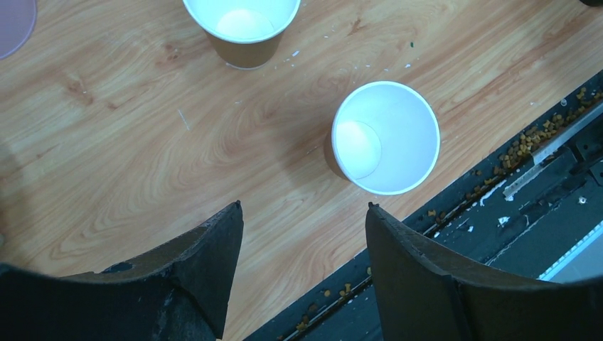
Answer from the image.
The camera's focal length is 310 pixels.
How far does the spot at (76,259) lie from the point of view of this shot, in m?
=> About 0.278 m from the camera.
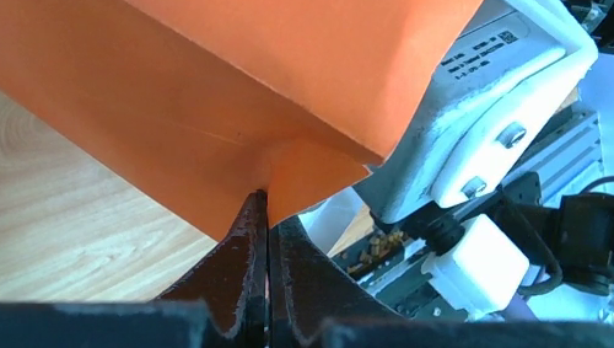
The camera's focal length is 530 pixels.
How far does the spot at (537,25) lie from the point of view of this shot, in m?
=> About 0.170 m from the camera.
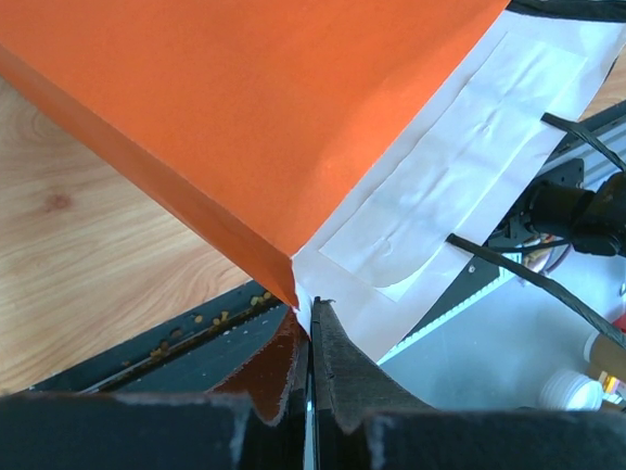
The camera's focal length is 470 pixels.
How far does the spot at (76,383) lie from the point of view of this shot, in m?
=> About 0.356 m from the camera.
